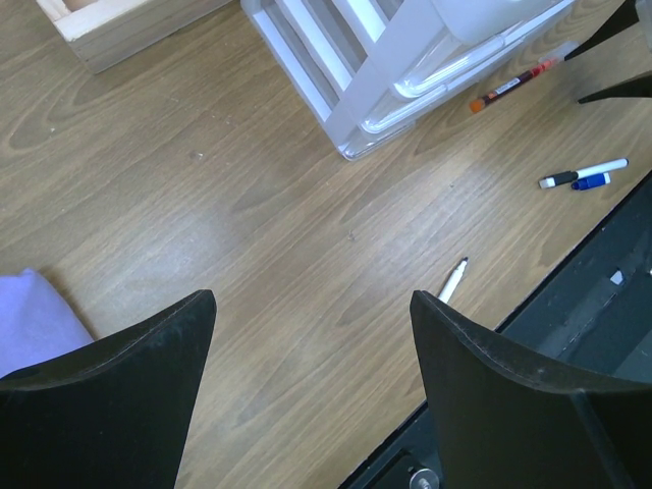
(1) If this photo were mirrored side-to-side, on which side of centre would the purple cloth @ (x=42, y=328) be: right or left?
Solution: right
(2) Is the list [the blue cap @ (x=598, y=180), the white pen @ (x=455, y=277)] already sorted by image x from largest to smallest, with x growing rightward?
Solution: yes
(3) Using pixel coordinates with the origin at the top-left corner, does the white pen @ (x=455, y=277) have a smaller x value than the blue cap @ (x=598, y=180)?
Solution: yes
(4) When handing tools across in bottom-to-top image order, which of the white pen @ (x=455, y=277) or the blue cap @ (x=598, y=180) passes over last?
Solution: the blue cap
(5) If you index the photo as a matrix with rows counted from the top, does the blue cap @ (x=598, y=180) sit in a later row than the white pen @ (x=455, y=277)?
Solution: no
